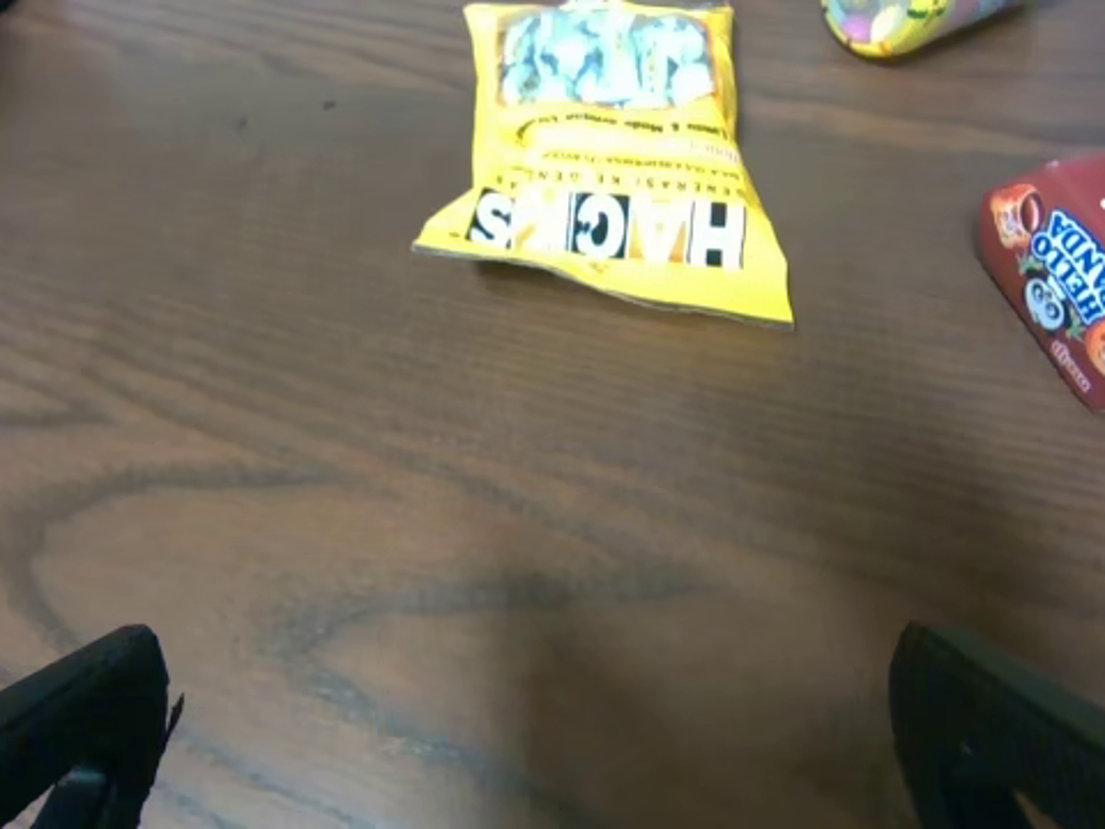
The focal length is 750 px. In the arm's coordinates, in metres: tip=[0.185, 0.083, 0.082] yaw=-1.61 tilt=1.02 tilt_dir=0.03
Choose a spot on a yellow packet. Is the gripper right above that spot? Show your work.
Yellow packet: pixel (611, 199)
Going straight down, the gripper lands at: (561, 783)
Error right in the image ≈ 0.021 m
Error up in the image ≈ 0.157 m
Image right, in the arm's axes = (cos(yaw), sin(yaw)) = (cos(-1.61), sin(-1.61)) = (-0.039, -0.999)
Image up, in the arm's axes = (-sin(yaw), cos(yaw)) = (0.999, -0.039)
Move = error right · image right + error up · image up = 0.021 · (-0.039, -0.999) + 0.157 · (0.999, -0.039) = (0.156, -0.027) m
Goal = tip + move = (0.185, 0.083) + (0.156, -0.027) = (0.341, 0.056) m
Distance to move = √(0.156² + (-0.027)²) = 0.158 m
Lined up (within 0.02 m)? 0.158 ≥ 0.02, so no
